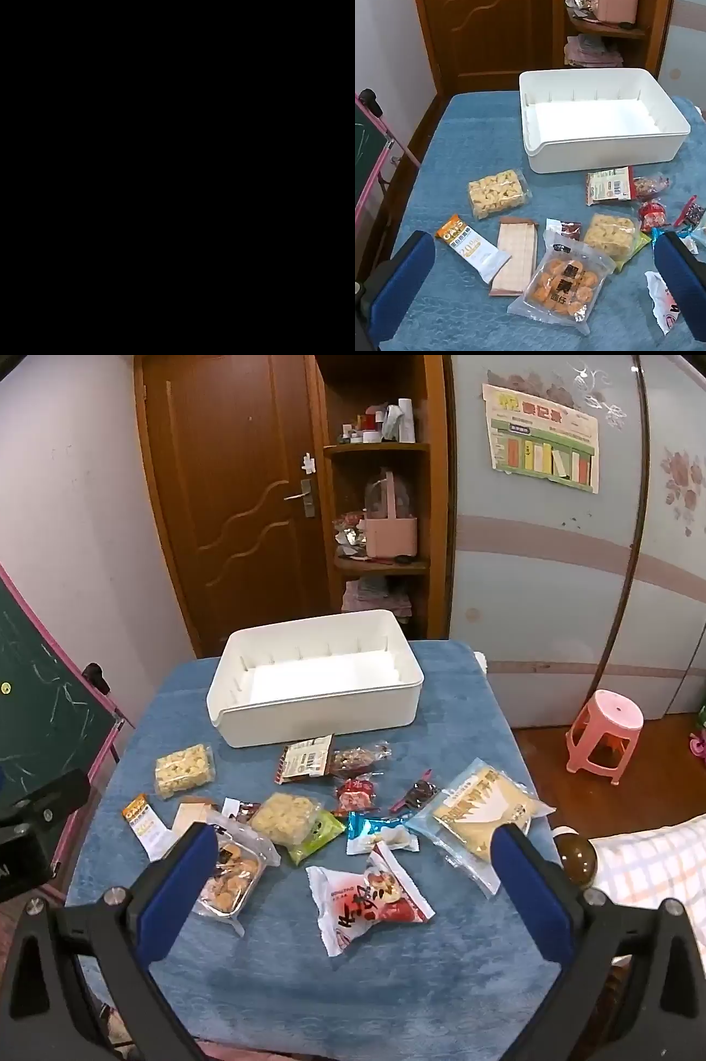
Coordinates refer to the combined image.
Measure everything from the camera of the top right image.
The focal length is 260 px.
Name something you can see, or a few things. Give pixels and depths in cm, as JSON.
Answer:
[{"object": "rigid white rectangular bin", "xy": [603, 144], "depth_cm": 41.9}]

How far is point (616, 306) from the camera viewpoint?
0.316m

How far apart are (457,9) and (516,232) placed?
1.511 metres

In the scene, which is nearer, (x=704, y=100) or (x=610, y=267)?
(x=610, y=267)

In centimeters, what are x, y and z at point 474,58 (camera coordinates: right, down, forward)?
(-38.3, -78.0, 160.1)

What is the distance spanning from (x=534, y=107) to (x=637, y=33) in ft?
2.142

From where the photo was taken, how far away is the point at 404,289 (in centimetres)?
7.9

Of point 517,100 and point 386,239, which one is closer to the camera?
point 517,100

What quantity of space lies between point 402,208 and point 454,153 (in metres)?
0.894

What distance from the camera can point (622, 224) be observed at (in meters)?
0.357

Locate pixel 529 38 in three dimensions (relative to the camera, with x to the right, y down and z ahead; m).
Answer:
(-0.009, -0.860, 1.478)

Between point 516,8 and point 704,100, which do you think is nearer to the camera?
point 704,100

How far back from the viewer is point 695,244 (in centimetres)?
35.2

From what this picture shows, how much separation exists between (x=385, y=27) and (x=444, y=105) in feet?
2.629

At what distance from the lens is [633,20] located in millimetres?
919

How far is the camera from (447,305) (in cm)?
32.9

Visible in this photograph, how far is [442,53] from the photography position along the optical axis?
5.143 feet

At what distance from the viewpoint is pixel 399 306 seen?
7.4 centimetres
